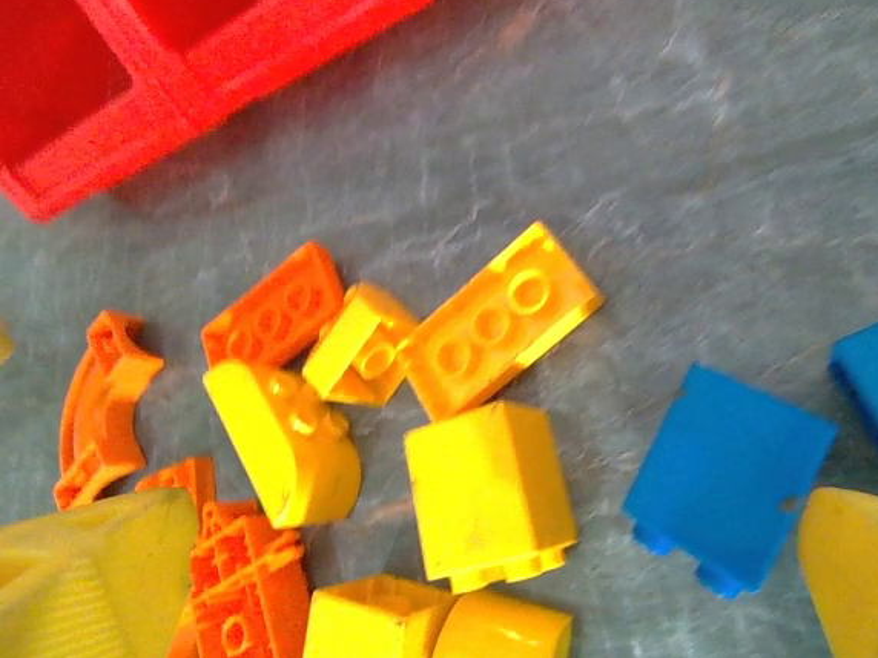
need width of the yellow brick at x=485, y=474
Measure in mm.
Maybe 42 millimeters.
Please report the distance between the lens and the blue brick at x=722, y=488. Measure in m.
I'd say 0.127 meters.
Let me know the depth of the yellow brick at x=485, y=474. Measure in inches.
Estimated at 6.0 inches.
